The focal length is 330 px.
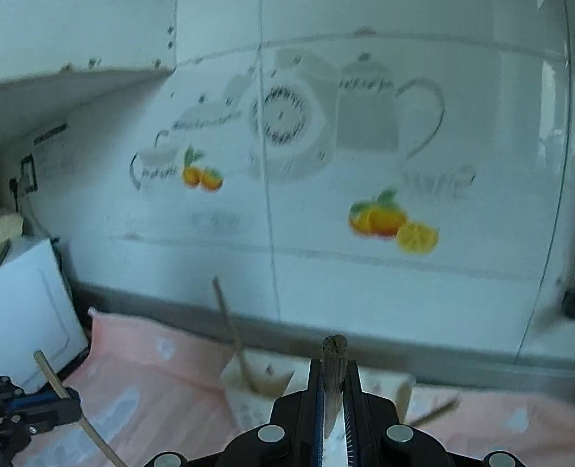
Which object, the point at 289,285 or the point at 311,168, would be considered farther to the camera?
the point at 289,285

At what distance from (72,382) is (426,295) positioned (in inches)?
24.85

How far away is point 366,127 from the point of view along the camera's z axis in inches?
12.84

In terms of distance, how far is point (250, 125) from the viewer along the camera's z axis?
37.6cm

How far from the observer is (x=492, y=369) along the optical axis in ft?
1.06

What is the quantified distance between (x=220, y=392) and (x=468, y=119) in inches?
19.53

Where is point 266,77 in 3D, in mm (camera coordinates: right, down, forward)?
(-28, -177, 349)

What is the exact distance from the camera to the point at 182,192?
446mm

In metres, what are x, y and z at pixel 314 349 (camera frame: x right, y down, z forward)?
(0.035, 0.153, 0.420)

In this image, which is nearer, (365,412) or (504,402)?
(365,412)

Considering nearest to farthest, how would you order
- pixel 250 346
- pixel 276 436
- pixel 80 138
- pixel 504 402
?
pixel 276 436
pixel 504 402
pixel 250 346
pixel 80 138

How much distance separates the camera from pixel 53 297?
516 millimetres

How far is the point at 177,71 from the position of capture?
1.271 ft

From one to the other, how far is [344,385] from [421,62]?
1.008 ft

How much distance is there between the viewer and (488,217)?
0.994ft

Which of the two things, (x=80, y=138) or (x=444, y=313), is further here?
(x=80, y=138)

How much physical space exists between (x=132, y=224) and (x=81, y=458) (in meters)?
0.38

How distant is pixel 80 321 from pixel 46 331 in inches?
5.45

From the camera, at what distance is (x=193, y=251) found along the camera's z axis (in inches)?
18.77

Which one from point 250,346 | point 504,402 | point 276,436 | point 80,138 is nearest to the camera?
point 276,436

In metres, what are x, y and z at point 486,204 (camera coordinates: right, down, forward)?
(0.202, -0.037, 0.299)

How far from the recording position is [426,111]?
297 mm

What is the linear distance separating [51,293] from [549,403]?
32.59 inches
